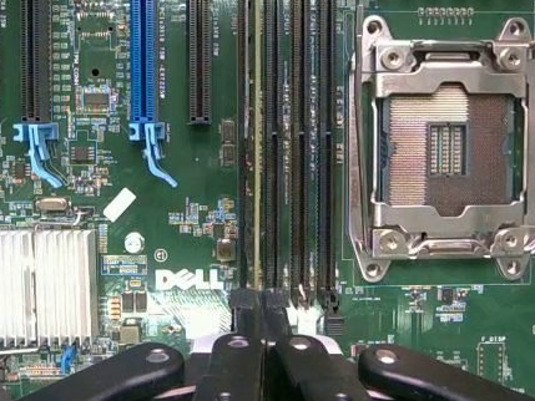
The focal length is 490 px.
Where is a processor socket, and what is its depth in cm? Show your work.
Location: (445, 113)
Endpoints: (442, 42), (446, 258)
Span in the image = √((446 − 442)² + (258 − 42)²) = 216 px
Real span ≈ 8.2 cm
Distance = focal length × real span ÷ span in the image = 490 × 8.2 ÷ 216 = 18.6 cm
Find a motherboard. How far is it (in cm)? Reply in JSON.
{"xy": [243, 61], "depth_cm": 18.7}
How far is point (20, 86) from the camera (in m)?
0.187
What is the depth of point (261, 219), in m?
0.188
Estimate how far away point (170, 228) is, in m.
0.189
